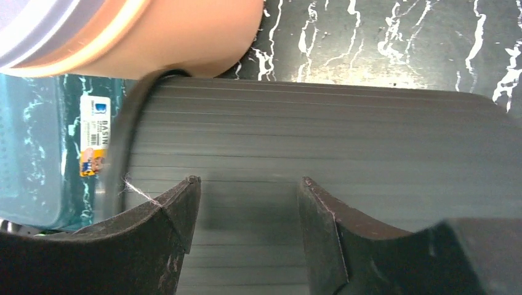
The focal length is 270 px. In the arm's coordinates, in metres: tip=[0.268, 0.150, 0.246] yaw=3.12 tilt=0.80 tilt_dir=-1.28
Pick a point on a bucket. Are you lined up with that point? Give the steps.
Bucket: pixel (142, 36)
Going straight down, the gripper lands at: (262, 171)
Error right in the image: about -0.083 m
Error up in the image: about 0.091 m
Image right, in the arm's axes = (cos(yaw), sin(yaw)) = (cos(3.12), sin(3.12)) = (-1.000, 0.022)
Image up, in the arm's axes = (-sin(yaw), cos(yaw)) = (-0.022, -1.000)
Move = error right * image right + error up * image up = -0.083 * (-1.000, 0.022) + 0.091 * (-0.022, -1.000) = (0.081, -0.093) m
Goal = tip + move = (0.268, 0.150) + (0.081, -0.093) = (0.349, 0.057) m
Distance to move = sqrt(0.081^2 + (-0.093)^2) = 0.123 m
Lined up (within 0.02 m)? 0.123 >= 0.02, so no
